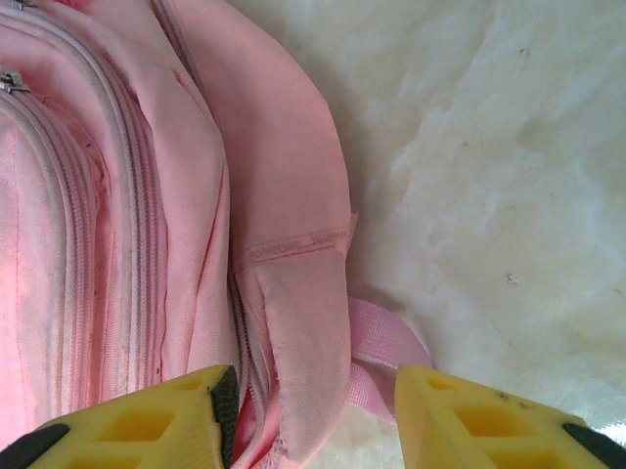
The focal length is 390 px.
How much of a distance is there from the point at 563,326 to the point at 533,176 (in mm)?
60

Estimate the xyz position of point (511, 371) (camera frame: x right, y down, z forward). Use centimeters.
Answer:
(8.3, 5.6, 16.1)

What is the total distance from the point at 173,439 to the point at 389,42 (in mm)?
180

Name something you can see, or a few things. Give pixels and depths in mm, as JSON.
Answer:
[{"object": "pink strap", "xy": [386, 337], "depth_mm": 173}, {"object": "bag", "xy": [148, 195], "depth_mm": 145}]

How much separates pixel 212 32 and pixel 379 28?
0.079m

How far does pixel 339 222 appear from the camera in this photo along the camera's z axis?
0.168 metres

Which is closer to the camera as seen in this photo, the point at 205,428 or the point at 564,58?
the point at 205,428

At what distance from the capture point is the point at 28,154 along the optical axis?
14.3 cm

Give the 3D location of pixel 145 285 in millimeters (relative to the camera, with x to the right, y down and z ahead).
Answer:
(-64, 18, 147)

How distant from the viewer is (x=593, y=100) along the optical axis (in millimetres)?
136

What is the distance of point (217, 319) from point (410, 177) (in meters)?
0.106

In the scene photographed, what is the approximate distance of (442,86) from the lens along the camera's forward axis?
166mm

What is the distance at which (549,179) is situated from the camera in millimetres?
146

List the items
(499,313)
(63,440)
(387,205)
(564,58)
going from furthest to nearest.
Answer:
(387,205) → (499,313) → (564,58) → (63,440)

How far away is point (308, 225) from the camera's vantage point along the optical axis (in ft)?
0.533

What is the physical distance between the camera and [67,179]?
0.145 metres

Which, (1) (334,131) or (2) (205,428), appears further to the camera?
(1) (334,131)

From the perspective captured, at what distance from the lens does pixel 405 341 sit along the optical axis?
174mm
